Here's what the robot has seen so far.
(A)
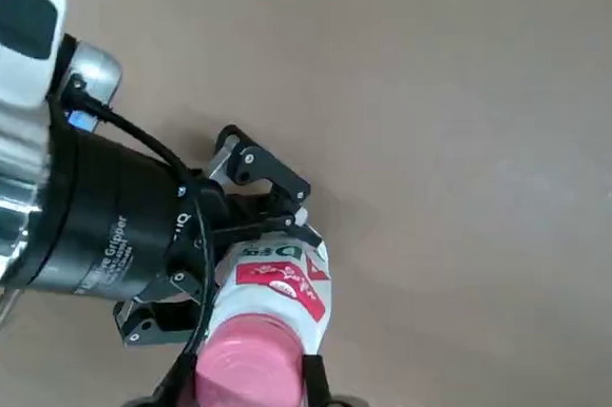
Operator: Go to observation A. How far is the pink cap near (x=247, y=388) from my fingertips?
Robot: 0.6 inches
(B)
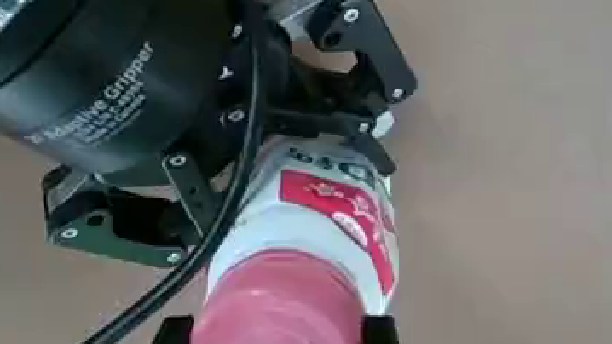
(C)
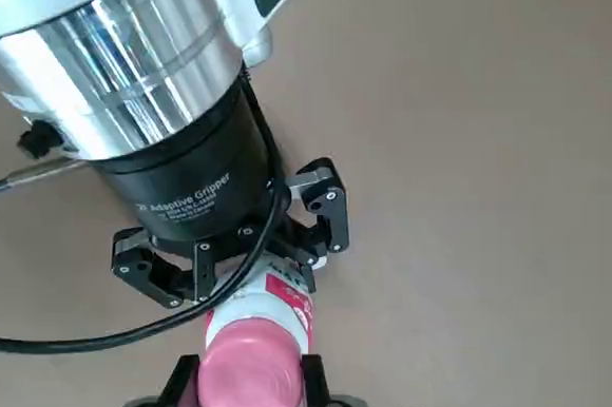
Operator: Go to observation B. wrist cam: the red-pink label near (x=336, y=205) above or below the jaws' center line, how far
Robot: up: 0.9 inches
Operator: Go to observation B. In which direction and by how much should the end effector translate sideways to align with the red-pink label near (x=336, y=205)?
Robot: right: 0.5 inches
